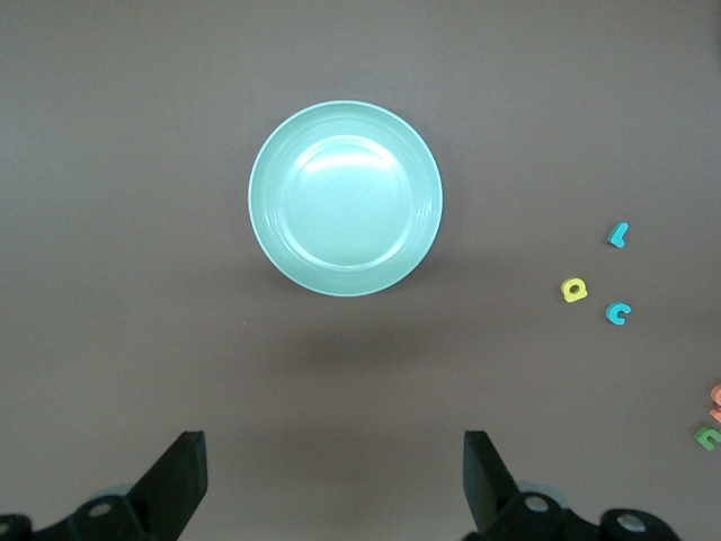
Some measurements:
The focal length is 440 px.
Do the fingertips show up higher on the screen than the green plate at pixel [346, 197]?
no

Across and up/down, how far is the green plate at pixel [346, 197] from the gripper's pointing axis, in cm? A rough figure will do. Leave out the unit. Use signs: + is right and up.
-1, 12

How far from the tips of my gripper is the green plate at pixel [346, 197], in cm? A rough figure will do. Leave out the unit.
33

